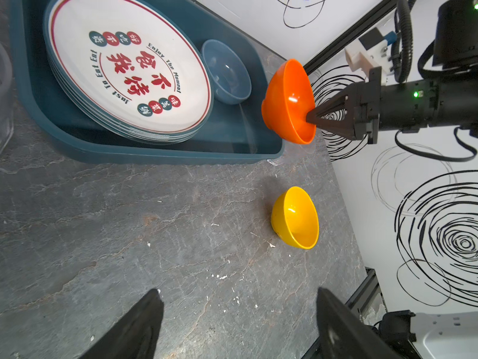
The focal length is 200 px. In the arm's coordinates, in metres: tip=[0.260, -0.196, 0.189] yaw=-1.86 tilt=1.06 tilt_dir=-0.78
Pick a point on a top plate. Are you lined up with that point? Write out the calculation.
Top plate: at (123, 56)
Where the gripper would land if lowered straight down: (130, 286)
Offset right in the picture: about -0.067 m
Offset up in the picture: about 0.259 m
Picture right, in the arm's axes = (cos(yaw), sin(yaw)) = (cos(-1.86), sin(-1.86)) = (-0.285, -0.958)
Picture up, in the arm's axes = (-sin(yaw), cos(yaw)) = (0.958, -0.285)
Move = offset right * picture right + offset up * picture up = -0.067 * (-0.285, -0.958) + 0.259 * (0.958, -0.285) = (0.267, -0.010) m
New position = tip + move = (0.260, -0.196) + (0.267, -0.010) = (0.527, -0.206) m
Length of the move = sqrt(0.267^2 + (-0.010)^2) = 0.267 m
Lined up (within 0.02 m)? 0.267 >= 0.02, so no
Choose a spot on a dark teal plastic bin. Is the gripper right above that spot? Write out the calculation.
Dark teal plastic bin: at (234, 138)
Where the gripper would land if lowered straight down: (130, 286)
Offset right in the picture: about 0.141 m
Offset up in the picture: about 0.241 m
Picture right, in the arm's axes = (cos(yaw), sin(yaw)) = (cos(-1.86), sin(-1.86)) = (-0.285, -0.958)
Picture up, in the arm's axes = (-sin(yaw), cos(yaw)) = (0.958, -0.285)
Move = offset right * picture right + offset up * picture up = 0.141 * (-0.285, -0.958) + 0.241 * (0.958, -0.285) = (0.191, -0.204) m
New position = tip + move = (0.260, -0.196) + (0.191, -0.204) = (0.451, -0.400) m
Length of the move = sqrt(0.191^2 + (-0.204)^2) = 0.279 m
Lined up (within 0.02 m)? 0.279 >= 0.02, so no
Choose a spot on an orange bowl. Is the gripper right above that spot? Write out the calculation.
Orange bowl: at (284, 103)
Where the gripper would land if lowered straight down: (130, 286)
Offset right in the picture: about 0.111 m
Offset up in the picture: about 0.204 m
Picture right, in the arm's axes = (cos(yaw), sin(yaw)) = (cos(-1.86), sin(-1.86)) = (-0.285, -0.958)
Picture up, in the arm's axes = (-sin(yaw), cos(yaw)) = (0.958, -0.285)
Move = offset right * picture right + offset up * picture up = 0.111 * (-0.285, -0.958) + 0.204 * (0.958, -0.285) = (0.164, -0.164) m
New position = tip + move = (0.260, -0.196) + (0.164, -0.164) = (0.424, -0.360) m
Length of the move = sqrt(0.164^2 + (-0.164)^2) = 0.232 m
Lined up (within 0.02 m)? 0.232 >= 0.02, so no
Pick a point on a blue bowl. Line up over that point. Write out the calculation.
Blue bowl: at (228, 72)
Where the gripper would land if lowered straight down: (130, 286)
Offset right in the picture: about 0.110 m
Offset up in the picture: about 0.371 m
Picture right, in the arm's axes = (cos(yaw), sin(yaw)) = (cos(-1.86), sin(-1.86)) = (-0.285, -0.958)
Picture up, in the arm's axes = (-sin(yaw), cos(yaw)) = (0.958, -0.285)
Move = offset right * picture right + offset up * picture up = 0.110 * (-0.285, -0.958) + 0.371 * (0.958, -0.285) = (0.324, -0.211) m
New position = tip + move = (0.260, -0.196) + (0.324, -0.211) = (0.584, -0.407) m
Length of the move = sqrt(0.324^2 + (-0.211)^2) = 0.387 m
Already lined up (within 0.02 m)? 0.387 >= 0.02, so no
